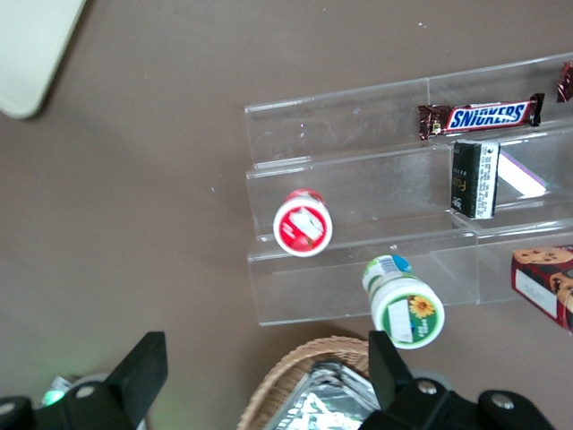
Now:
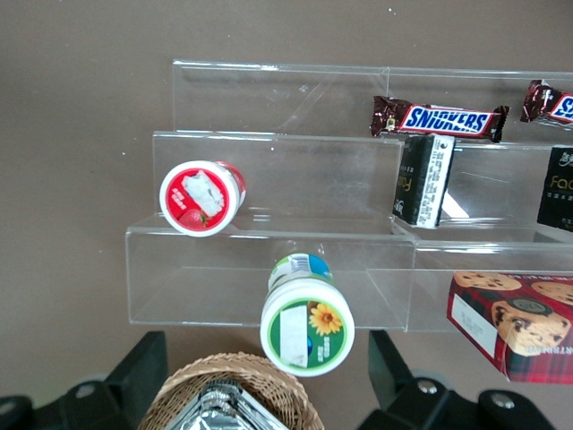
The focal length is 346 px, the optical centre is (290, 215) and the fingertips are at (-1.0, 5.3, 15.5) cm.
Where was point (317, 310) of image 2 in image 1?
[415, 301]
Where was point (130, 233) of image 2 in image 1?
[252, 260]
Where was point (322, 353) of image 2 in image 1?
[422, 331]
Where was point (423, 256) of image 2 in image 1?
[484, 242]
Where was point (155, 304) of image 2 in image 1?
[275, 308]
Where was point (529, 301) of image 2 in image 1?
out of view
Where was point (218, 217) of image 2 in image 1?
[319, 239]
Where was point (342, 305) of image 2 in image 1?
[432, 294]
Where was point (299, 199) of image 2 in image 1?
[370, 207]
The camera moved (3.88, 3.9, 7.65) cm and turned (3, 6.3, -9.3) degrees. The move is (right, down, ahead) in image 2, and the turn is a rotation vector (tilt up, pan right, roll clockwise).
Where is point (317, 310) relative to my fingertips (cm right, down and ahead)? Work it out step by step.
Match in image 1: (415, 301)
Lens distortion: small
Corrected for the turn = (415, 301) rotated by (-3, -6.3, 9.3) degrees = (359, 333)
Parallax in x = 359 - 317 = 42 px
Pixels from centre = 359 - 290 = 69 px
Depth = (focal length * move right - pixels from centre * move ahead) / parallax = (346 * 3.88 - 69 * 7.65) / 42 = (1342.48 - 527.85) / 42 = 814.63 / 42 = 19.4 cm
Right of the camera = (x - centre x) * depth / focal length = (317 - 290) * 19.4 / 346 = 1.5 cm
Down from the camera = (y - centre y) * depth / focal length = (310 - 215) * 19.4 / 346 = 5.3 cm
From the fingertips = (right, down, depth) - fingertips = (1.5, 5.3, 19.4) - (-1.0, 5.3, 15.5) = (2.5, 0.0, 3.9) cm
Between the fingers? no
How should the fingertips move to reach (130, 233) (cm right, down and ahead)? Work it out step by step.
Match in image 1: (252, 260)
Lens distortion: small
Corrected for the turn = (252, 260) rotated by (-3, -6.3, 9.3) degrees = (204, 269)
Parallax in x = 204 - 130 = 74 px
Pixels from centre = 204 - 290 = -86 px
Depth = (focal length * move right - pixels from centre * move ahead) / parallax = (346 * 3.88 - (-86) * 7.65) / 74 = (1342.48 - (-657.9)) / 74 = 2000.38 / 74 = 27.0 cm
Right of the camera = (x - centre x) * depth / focal length = (130 - 290) * 27.0 / 346 = -12.5 cm
Down from the camera = (y - centre y) * depth / focal length = (233 - 215) * 27.0 / 346 = 1.4 cm
From the fingertips = (right, down, depth) - fingertips = (-12.5, 1.4, 27.0) - (-1.0, 5.3, 15.5) = (-11.5, -3.9, 11.5) cm
Between the fingers? no
